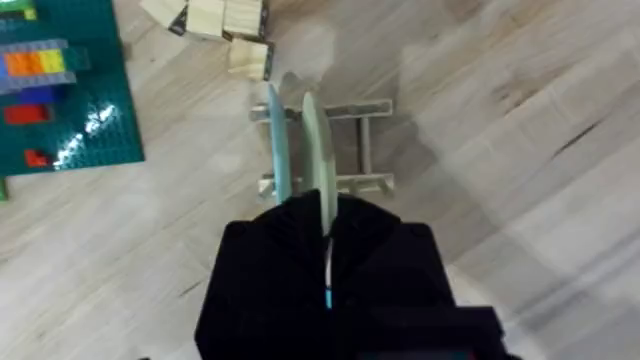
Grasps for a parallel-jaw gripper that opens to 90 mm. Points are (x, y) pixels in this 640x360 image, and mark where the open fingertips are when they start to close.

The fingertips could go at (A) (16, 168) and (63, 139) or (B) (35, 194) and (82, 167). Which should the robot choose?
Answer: A

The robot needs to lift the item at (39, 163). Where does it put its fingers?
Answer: [[27, 167], [54, 145]]

